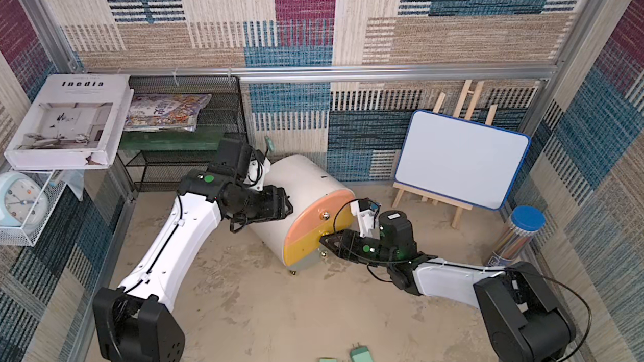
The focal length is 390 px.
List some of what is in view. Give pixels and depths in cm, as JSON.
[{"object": "green plug cube one", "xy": [363, 360], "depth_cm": 86.5}, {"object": "white board on easel", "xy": [476, 164], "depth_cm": 98.9}, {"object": "white magazine book", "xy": [73, 121], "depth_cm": 76.2}, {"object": "blue lid pencil canister", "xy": [526, 221], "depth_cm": 87.6}, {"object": "black wire shelf rack", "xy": [150, 160], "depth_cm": 117.0}, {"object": "colourful snack bag", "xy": [148, 110], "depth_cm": 86.0}]
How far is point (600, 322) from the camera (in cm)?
87.0
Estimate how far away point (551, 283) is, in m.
1.039
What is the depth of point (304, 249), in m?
0.916
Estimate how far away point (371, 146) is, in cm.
116.9
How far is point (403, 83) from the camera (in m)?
1.015
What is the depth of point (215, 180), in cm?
60.7
